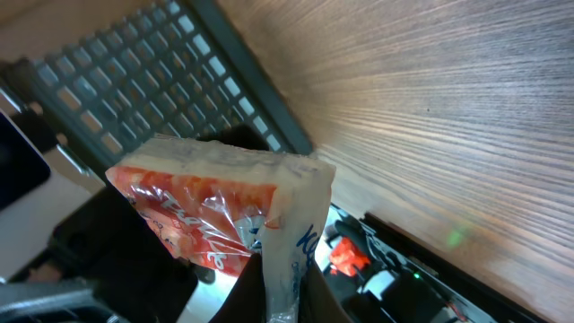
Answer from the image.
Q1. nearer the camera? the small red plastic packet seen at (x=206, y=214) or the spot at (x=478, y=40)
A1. the small red plastic packet seen at (x=206, y=214)

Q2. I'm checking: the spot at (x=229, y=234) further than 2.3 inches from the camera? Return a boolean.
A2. true

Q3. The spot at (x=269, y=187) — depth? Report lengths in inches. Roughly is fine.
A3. 3 inches

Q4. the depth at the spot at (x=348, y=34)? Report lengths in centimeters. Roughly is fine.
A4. 22 centimeters

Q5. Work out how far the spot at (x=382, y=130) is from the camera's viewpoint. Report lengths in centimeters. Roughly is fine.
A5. 28 centimeters

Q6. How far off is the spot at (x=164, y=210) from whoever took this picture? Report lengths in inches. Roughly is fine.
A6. 4 inches

